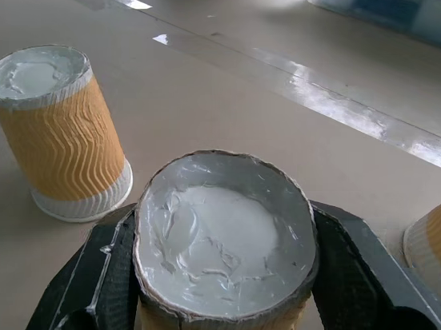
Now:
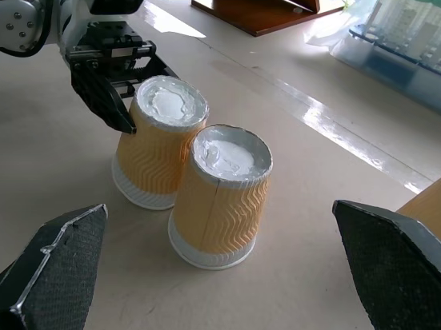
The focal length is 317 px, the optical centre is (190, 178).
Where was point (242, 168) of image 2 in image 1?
moved
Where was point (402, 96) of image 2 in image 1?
[406, 38]
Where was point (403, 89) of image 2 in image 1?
[407, 29]
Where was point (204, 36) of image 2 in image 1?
[149, 6]
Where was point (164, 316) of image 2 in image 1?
out of view
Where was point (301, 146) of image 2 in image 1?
[282, 131]
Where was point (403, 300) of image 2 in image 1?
on the gripper
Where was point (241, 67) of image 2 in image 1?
[197, 37]
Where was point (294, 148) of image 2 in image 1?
[273, 135]
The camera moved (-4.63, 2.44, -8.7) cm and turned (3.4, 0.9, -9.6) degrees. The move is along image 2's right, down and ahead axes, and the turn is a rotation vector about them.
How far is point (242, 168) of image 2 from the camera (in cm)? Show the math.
Match in image 1: it moved, so can't triangulate
Depth ≈ 20.1 cm
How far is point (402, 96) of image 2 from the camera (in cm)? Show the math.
Match in image 1: (406, 38)
Lens distortion: too large to triangulate
Depth ≈ 46.0 cm
